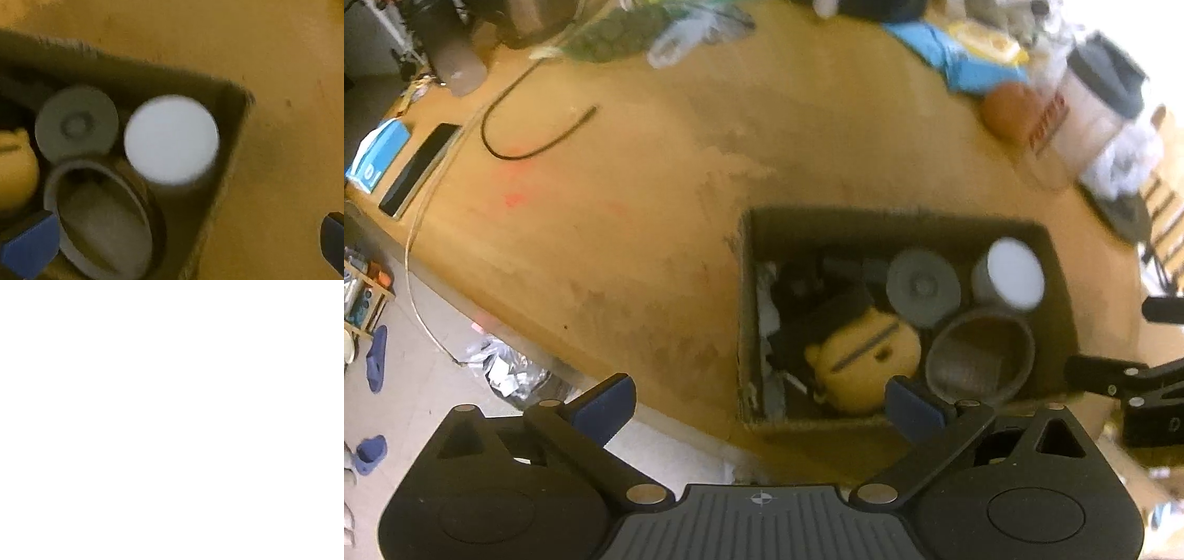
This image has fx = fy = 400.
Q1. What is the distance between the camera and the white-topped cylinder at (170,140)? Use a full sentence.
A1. The distance from the camera to the white-topped cylinder at (170,140) comes out to 22.4 cm.

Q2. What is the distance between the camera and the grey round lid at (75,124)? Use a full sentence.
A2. The distance from the camera to the grey round lid at (75,124) comes out to 26.0 cm.

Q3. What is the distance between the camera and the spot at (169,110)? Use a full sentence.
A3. The distance from the camera to the spot at (169,110) comes out to 23.1 cm.

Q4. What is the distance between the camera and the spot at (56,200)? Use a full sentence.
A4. The distance from the camera to the spot at (56,200) comes out to 25.6 cm.

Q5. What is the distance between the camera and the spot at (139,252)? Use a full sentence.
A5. The distance from the camera to the spot at (139,252) comes out to 25.5 cm.

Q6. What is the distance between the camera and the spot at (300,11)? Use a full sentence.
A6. The distance from the camera to the spot at (300,11) comes out to 34.2 cm.

